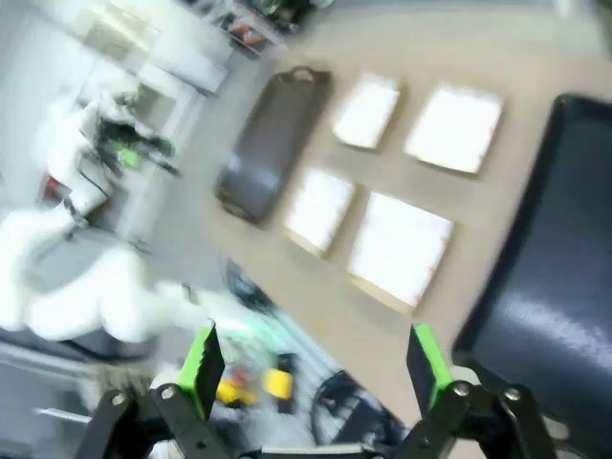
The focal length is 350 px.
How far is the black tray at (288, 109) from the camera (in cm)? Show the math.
Physical size ≈ 41.3 cm
Edges: (234, 213), (308, 67)
Apparent size = √((308 − 234)² + (213 − 67)²) = 164 px
Depth = focal length × physical size ÷ apparent size = 350 × 41.3 ÷ 164 = 88.1 cm
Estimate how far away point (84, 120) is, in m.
0.58
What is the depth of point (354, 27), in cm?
76.2
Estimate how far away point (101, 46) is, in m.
2.96
